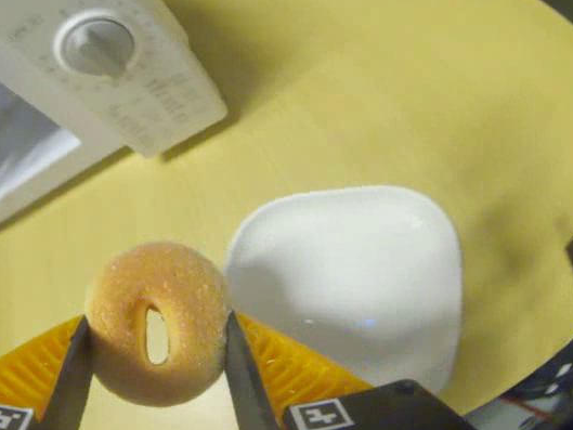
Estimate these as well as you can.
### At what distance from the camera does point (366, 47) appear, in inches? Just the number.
10.6

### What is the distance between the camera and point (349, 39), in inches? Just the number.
10.8

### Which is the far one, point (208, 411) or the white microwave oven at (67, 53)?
point (208, 411)

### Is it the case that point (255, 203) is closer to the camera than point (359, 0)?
yes

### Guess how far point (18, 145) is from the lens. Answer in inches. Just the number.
10.3

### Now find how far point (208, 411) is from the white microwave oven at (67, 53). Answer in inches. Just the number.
10.7

